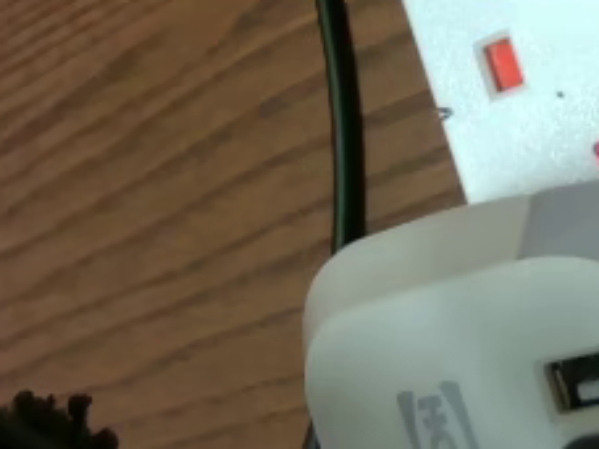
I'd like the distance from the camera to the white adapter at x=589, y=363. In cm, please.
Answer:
about 8.1 centimetres
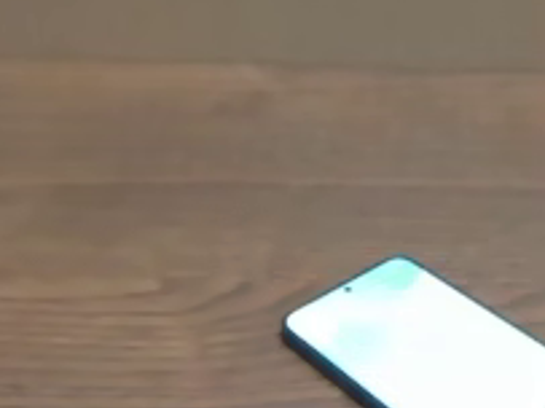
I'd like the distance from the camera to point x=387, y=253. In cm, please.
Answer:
about 42.6 centimetres
